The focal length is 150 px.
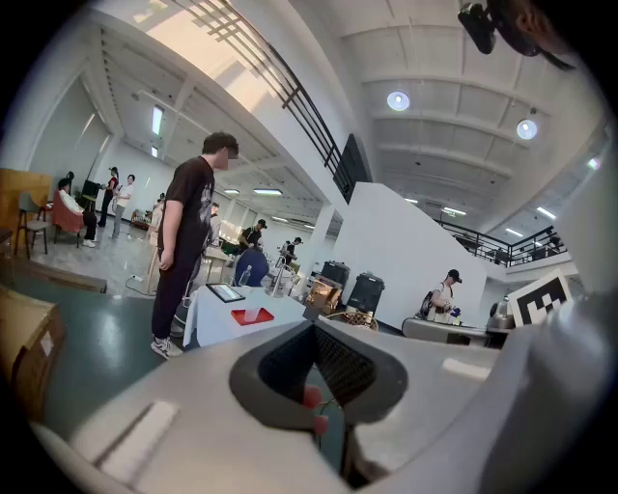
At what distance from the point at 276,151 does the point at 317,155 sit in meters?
0.751

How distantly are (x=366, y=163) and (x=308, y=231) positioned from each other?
3218mm

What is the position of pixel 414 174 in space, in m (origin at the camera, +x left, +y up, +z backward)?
(-3.969, 2.848, -4.503)

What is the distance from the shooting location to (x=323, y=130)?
251.9 centimetres

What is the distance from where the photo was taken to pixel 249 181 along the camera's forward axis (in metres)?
4.103

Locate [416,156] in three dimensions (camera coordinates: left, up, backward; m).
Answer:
(-3.556, 3.088, -3.764)

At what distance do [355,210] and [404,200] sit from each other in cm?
130.1

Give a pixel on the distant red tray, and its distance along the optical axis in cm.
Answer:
(251, 315), 58.2 cm

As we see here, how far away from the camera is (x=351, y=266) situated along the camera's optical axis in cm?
353.9

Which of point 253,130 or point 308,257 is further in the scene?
point 308,257

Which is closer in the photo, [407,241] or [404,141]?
[407,241]

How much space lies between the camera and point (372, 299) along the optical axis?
261.1 centimetres

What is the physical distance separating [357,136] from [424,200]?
12.856 feet

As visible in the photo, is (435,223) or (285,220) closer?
(435,223)

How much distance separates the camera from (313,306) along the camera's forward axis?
891 millimetres

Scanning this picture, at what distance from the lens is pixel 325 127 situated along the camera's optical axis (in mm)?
2494

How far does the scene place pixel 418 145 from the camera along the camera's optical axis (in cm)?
332.5

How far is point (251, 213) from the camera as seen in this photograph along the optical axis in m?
5.985
